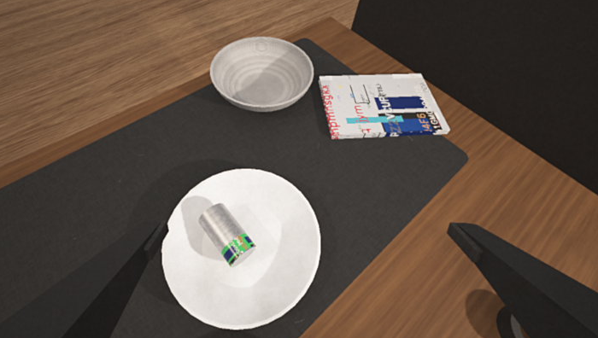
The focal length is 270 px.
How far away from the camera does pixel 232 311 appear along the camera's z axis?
0.255m

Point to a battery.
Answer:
(226, 234)

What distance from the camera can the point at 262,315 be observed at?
253 millimetres

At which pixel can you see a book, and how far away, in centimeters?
(380, 106), 41.8 centimeters

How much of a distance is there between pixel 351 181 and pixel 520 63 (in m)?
0.357

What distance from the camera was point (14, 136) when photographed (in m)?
1.056

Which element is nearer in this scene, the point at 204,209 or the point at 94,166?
the point at 204,209

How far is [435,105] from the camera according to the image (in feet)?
1.414

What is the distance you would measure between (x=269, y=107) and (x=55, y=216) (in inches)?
11.37

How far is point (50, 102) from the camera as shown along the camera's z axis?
45.68 inches

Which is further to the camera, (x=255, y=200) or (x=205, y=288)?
(x=255, y=200)

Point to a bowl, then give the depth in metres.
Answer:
(261,73), 0.436 metres

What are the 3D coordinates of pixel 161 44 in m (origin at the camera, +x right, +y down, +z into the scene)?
(-0.787, -0.710, 1.435)

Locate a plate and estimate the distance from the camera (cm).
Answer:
[262, 270], 28.8 cm

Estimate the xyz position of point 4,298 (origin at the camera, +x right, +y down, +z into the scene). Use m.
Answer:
(-0.295, 0.130, 0.248)

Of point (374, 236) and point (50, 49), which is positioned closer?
point (374, 236)

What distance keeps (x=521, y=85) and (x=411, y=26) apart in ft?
0.724

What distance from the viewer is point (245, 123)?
387 mm

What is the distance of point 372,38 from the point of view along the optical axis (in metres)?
0.627

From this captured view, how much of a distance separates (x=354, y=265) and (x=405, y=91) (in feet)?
0.948

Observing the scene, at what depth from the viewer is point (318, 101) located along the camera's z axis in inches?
16.69
